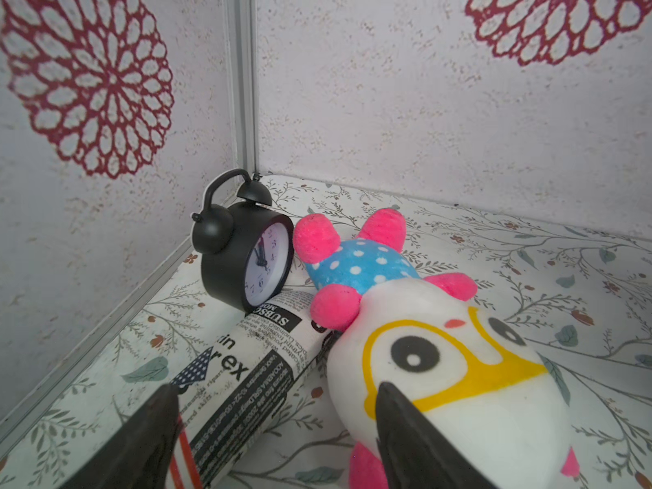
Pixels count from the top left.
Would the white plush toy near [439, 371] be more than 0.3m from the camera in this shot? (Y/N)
N

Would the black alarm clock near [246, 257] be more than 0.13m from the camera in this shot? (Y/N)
Y

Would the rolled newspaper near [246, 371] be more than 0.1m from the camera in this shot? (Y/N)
Y

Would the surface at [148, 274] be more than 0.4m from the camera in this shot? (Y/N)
N

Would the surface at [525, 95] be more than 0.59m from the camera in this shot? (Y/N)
N

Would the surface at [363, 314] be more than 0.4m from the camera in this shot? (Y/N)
N

